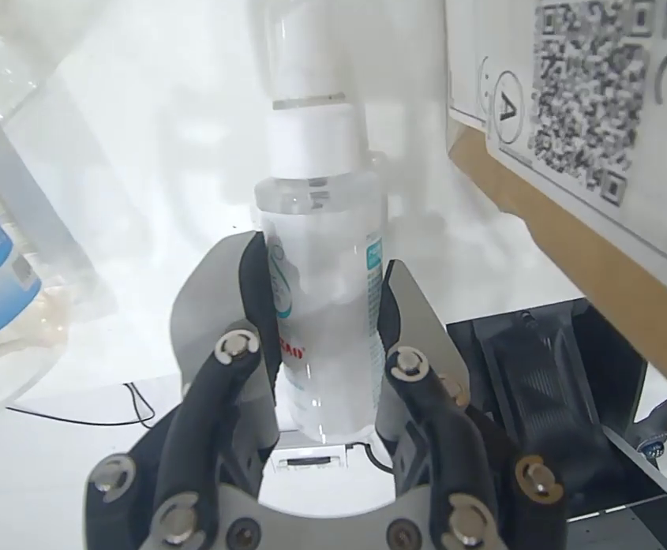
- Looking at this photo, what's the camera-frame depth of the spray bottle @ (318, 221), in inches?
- 3.9 inches from the camera.
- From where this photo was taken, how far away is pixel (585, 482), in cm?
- About 64.7 centimetres from the camera.
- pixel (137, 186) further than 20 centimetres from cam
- No
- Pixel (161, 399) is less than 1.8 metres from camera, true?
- Yes
